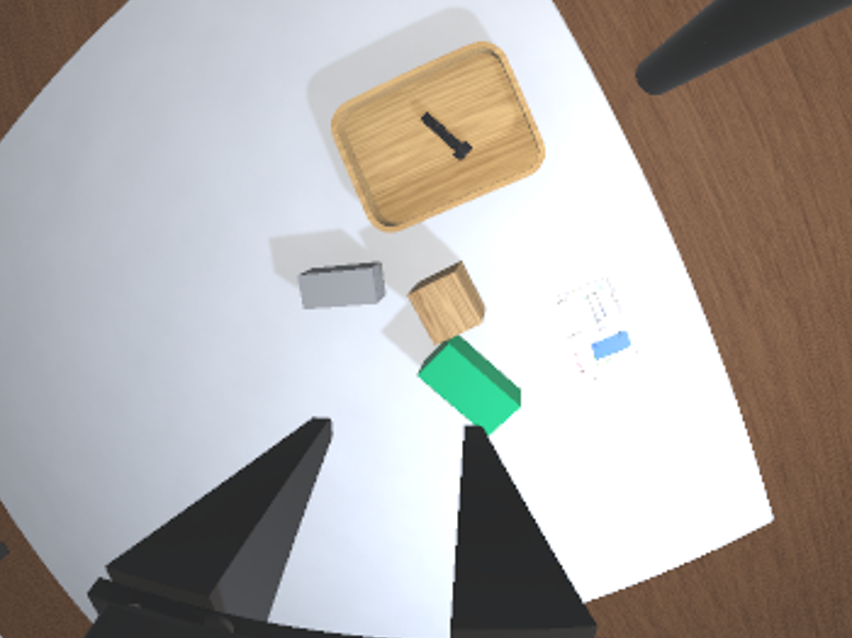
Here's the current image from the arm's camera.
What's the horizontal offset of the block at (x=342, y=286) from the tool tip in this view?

0.089 m to the left.

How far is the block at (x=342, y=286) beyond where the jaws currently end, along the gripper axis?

0.269 m.

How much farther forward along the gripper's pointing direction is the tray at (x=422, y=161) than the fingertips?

0.296 m.

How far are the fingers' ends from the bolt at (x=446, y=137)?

0.298 m.

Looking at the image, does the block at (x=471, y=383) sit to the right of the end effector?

Yep.

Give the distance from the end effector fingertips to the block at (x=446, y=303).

0.248 m.

